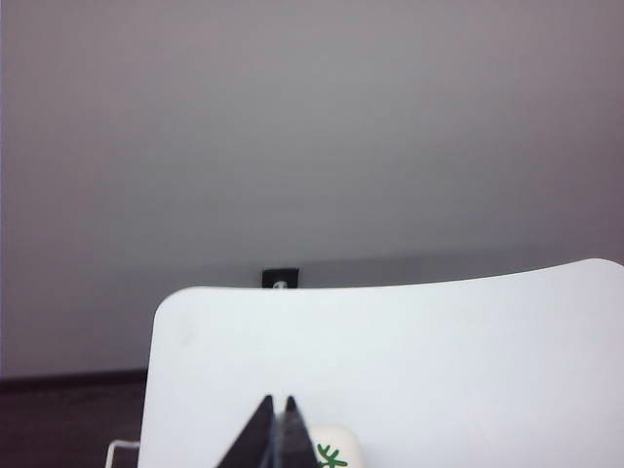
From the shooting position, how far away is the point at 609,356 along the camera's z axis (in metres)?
0.566

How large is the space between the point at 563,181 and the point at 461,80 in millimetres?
394

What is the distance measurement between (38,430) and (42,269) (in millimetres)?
443

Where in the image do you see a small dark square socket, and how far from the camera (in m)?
(280, 278), 1.062 m

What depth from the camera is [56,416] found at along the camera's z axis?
3.666ft

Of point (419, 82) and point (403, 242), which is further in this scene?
point (403, 242)

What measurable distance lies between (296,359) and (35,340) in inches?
34.38

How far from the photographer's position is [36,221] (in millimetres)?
865

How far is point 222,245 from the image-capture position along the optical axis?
0.977 m

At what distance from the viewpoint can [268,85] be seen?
768 millimetres

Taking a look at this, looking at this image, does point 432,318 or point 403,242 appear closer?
point 432,318

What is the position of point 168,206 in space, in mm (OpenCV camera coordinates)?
(-305, -58, 890)

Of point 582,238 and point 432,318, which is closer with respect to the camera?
point 432,318

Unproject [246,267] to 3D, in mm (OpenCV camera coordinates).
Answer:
(-173, 76, 1031)

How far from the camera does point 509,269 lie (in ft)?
3.873

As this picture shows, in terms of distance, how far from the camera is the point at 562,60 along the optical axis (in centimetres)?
83.3

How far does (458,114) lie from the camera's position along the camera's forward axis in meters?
0.867

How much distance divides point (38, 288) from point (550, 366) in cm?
99.4
